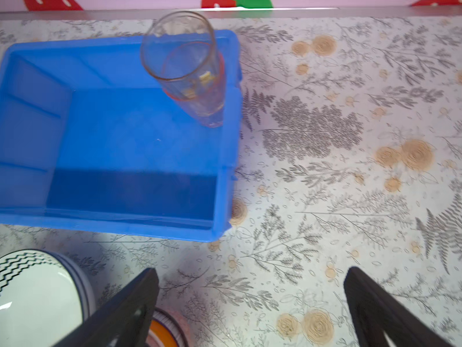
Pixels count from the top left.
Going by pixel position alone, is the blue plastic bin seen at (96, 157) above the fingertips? yes
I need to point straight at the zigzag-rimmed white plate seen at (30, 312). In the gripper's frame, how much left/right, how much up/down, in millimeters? 336 millimeters to the left and 230 millimeters down
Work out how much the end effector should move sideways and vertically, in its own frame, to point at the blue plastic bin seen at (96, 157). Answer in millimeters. 273 millimeters to the left and 51 millimeters down
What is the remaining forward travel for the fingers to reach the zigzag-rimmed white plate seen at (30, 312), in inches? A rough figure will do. about 5 inches
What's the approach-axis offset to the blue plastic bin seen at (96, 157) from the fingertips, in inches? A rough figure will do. about 10 inches
